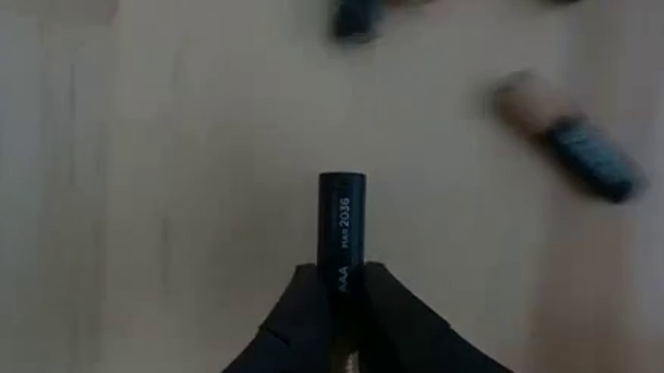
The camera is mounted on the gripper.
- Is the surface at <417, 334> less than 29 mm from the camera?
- No.
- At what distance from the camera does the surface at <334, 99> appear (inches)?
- 4.7 in.
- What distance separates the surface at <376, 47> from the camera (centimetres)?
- 12.2 cm.
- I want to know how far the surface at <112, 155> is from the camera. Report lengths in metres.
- 0.110 m.
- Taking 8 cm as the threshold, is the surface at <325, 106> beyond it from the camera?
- Yes.
